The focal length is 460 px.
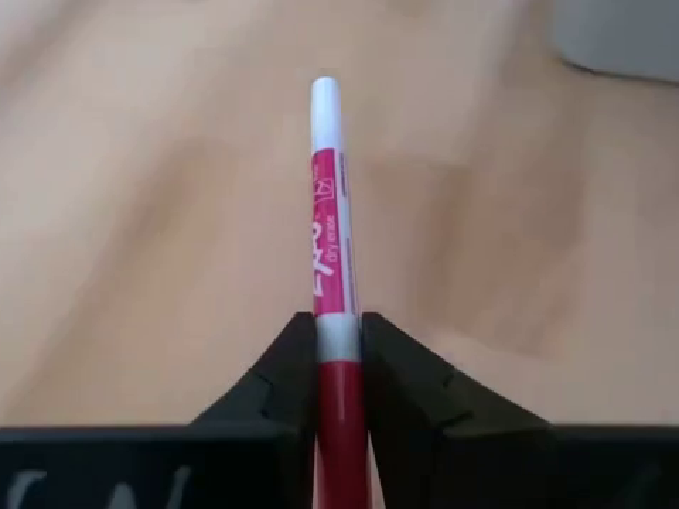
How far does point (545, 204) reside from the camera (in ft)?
0.647

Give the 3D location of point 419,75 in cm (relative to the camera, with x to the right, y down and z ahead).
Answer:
(3.9, -9.0, 23.4)

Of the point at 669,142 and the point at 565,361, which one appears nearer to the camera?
the point at 565,361

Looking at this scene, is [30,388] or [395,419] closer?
[395,419]

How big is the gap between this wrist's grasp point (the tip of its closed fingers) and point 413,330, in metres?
0.066

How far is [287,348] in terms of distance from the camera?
84 mm

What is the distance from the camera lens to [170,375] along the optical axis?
0.160 meters

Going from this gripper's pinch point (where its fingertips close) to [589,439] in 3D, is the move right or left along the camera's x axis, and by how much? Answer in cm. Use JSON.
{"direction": "right", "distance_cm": 1.9}

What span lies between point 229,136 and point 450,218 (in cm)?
10.8

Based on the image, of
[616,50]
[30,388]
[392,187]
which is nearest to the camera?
[30,388]

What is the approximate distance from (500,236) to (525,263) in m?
0.014

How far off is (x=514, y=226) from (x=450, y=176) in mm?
34

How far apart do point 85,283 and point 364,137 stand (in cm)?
13.7

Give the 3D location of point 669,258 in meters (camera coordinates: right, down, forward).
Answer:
(0.126, 0.001, 0.186)

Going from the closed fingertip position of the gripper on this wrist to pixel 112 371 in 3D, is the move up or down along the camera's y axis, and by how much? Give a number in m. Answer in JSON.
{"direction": "down", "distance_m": 0.023}

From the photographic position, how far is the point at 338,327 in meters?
0.099

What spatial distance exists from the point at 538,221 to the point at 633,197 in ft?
0.138

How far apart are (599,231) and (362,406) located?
14.5 centimetres

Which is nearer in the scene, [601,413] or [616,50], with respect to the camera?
[601,413]

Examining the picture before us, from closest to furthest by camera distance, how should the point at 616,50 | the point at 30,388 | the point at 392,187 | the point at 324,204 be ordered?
the point at 324,204
the point at 30,388
the point at 392,187
the point at 616,50

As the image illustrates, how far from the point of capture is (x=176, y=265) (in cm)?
18.2

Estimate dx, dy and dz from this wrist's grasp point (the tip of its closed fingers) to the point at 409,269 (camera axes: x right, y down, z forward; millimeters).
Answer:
(26, -14, 72)

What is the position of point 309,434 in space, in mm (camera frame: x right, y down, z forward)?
(-5, 29, 74)

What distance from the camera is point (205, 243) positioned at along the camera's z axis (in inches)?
7.34

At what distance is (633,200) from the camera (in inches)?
7.83

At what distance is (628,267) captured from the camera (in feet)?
0.601

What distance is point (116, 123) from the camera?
0.219m
